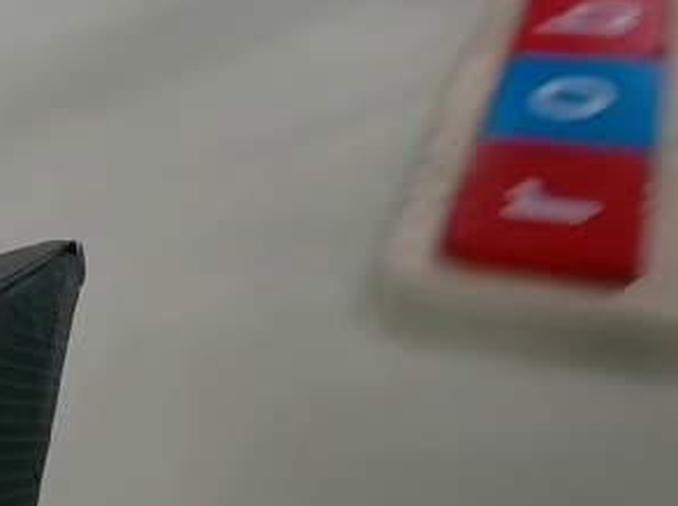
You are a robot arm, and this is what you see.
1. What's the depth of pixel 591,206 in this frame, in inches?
It's about 6.1 in away.
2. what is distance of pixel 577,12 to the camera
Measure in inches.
I'd estimate 8.1 in.
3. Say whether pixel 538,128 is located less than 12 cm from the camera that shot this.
no
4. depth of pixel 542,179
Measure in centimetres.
That's 16.3 cm.
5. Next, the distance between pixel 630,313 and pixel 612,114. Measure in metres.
About 0.044 m, straight-line.
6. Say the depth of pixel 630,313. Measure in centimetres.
That's 14.9 cm.
